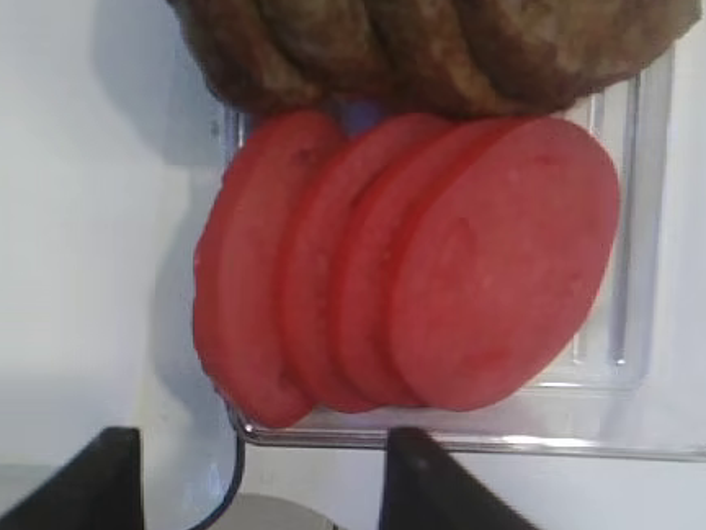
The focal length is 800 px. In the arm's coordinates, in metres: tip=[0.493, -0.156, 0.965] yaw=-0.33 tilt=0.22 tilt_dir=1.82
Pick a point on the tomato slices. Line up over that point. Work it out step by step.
Tomato slices: pixel (422, 267)
Where the gripper would land: (300, 361)
Error right in the picture: about 0.030 m
Error up in the picture: about 0.025 m
Picture right, in the arm's axes = (cos(yaw), sin(yaw)) = (cos(-0.33), sin(-0.33)) = (0.946, -0.324)
Picture up, in the arm's axes = (-sin(yaw), cos(yaw)) = (0.324, 0.946)
Move = error right * picture right + error up * picture up = 0.030 * (0.946, -0.324) + 0.025 * (0.324, 0.946) = (0.036, 0.014) m
Goal = tip + move = (0.493, -0.156) + (0.036, 0.014) = (0.529, -0.142) m
Length of the move = sqrt(0.036^2 + 0.014^2) = 0.039 m
Lined up to begin with (within 0.02 m)? 0.039 >= 0.02, so no
